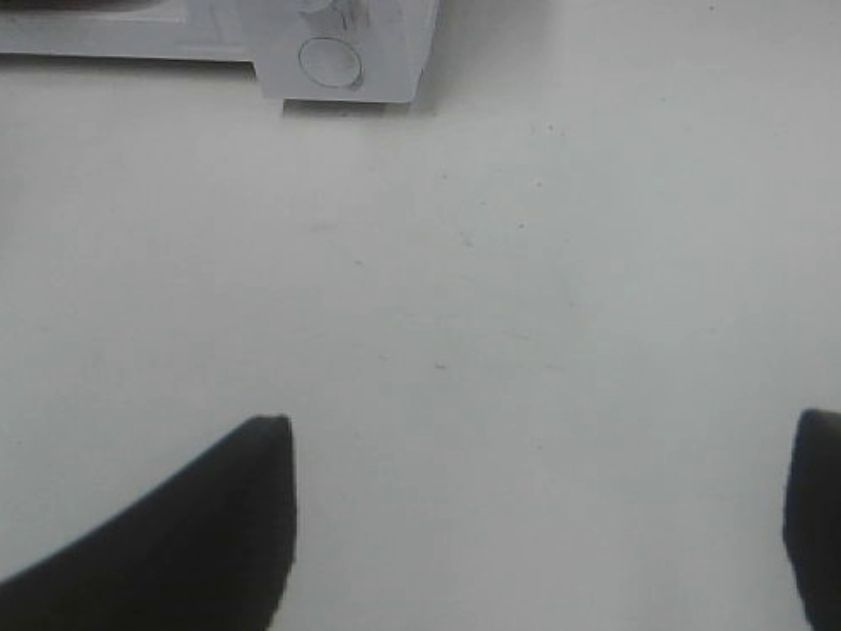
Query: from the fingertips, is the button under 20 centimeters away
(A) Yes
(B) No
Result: B
